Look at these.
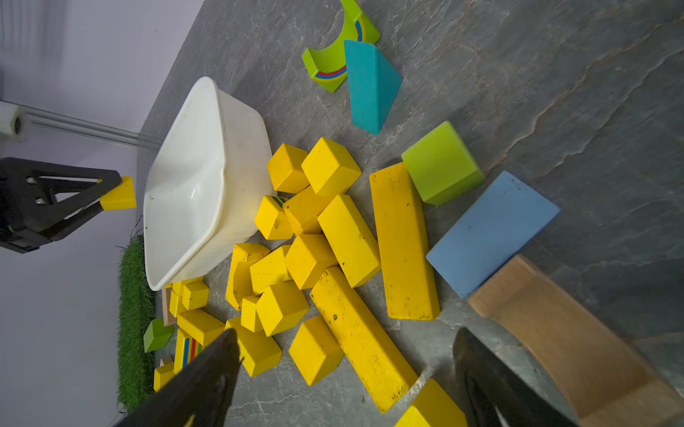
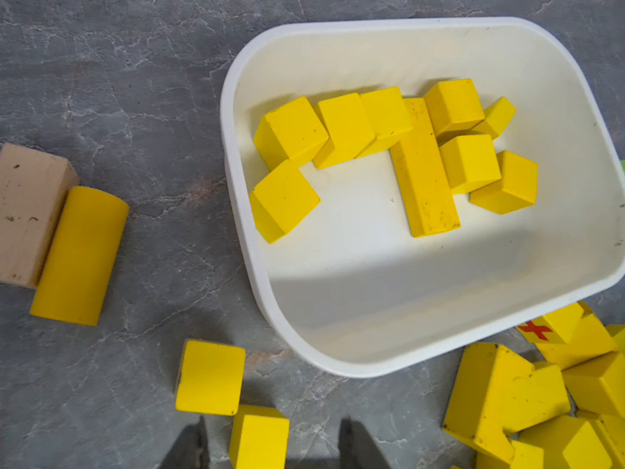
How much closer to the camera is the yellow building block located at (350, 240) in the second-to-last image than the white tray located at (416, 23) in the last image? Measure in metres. 0.027 m.
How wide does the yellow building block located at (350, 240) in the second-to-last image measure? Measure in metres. 0.033 m.
